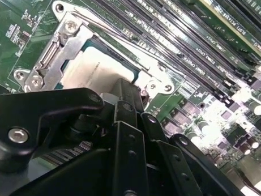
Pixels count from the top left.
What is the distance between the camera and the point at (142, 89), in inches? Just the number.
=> 6.6
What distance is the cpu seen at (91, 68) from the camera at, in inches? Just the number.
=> 6.0
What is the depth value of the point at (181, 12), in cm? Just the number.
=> 15.2
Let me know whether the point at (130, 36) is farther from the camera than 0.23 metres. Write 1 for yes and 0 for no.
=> 0
